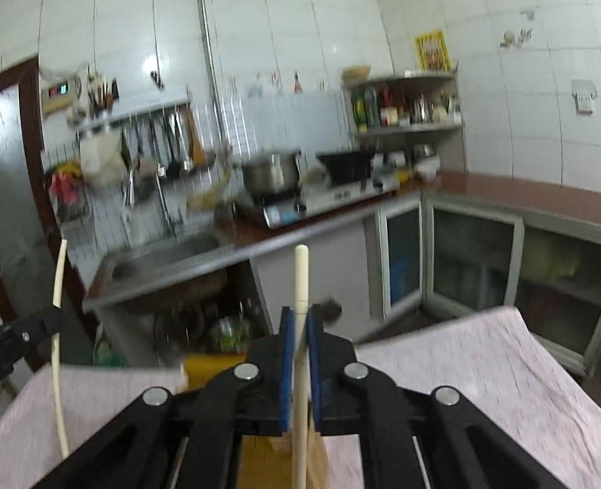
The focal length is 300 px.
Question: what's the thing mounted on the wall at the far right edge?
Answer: It's a white electrical switch or socket plate.

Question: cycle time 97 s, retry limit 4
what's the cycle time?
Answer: The cycle time is 97 s.

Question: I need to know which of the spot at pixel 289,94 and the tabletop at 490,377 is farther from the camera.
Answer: spot at pixel 289,94

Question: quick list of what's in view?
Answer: A kitchen with a sink, a stove with a pot and a wok, hanging utensils, a corner shelf, glass-door cabinets, a pale cloth-covered surface, thin pale sticks and black gripper parts.

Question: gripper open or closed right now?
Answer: Looks closed, or nearly so.

